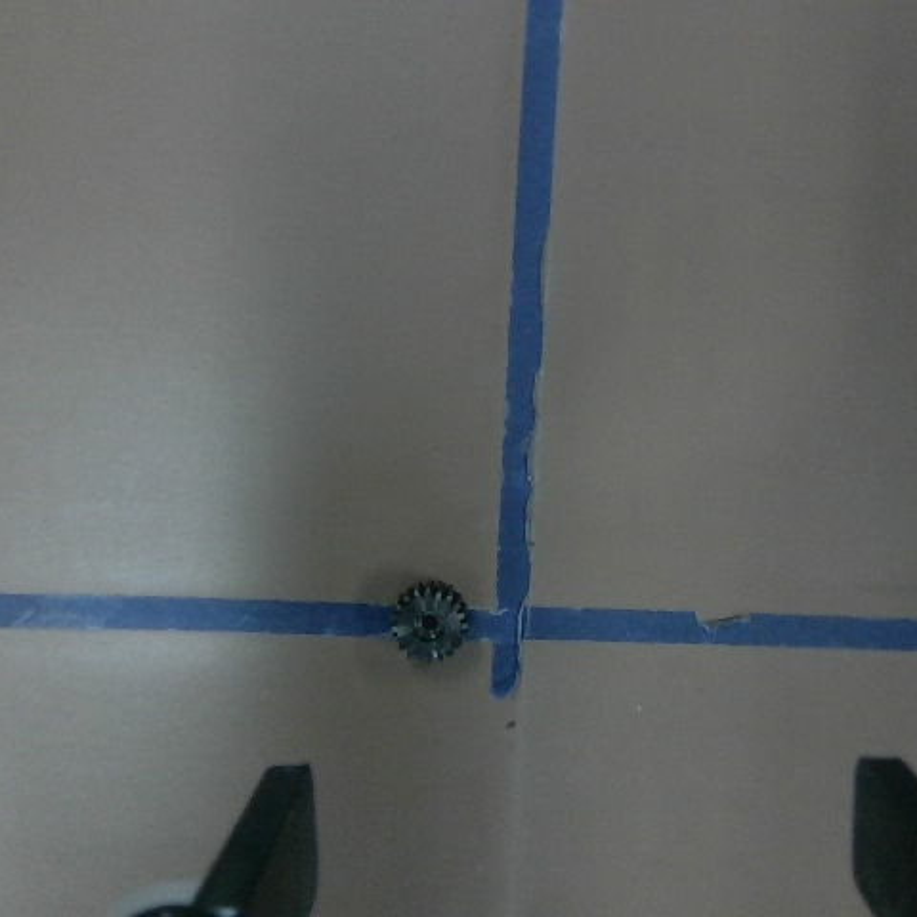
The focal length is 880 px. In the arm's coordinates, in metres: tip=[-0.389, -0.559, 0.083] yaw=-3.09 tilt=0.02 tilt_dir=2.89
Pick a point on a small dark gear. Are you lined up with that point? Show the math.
Small dark gear: pixel (430, 612)
Spot straight below the gripper: (547, 624)
Offset right in the image ~ -0.034 m
Offset up in the image ~ 0.005 m
Image right, in the arm's axes = (cos(yaw), sin(yaw)) = (cos(-3.09), sin(-3.09)) = (-0.999, -0.052)
Image up, in the arm's axes = (-sin(yaw), cos(yaw)) = (0.052, -0.999)
Move = offset right * image right + offset up * image up = -0.034 * (-0.999, -0.052) + 0.005 * (0.052, -0.999) = (0.034, -0.003) m
New position = tip + move = (-0.389, -0.559) + (0.034, -0.003) = (-0.355, -0.562) m
Length of the move = sqrt(0.034**2 + (-0.003)**2) = 0.034 m
Lined up (within 0.02 m)? 0.034 >= 0.02, so no
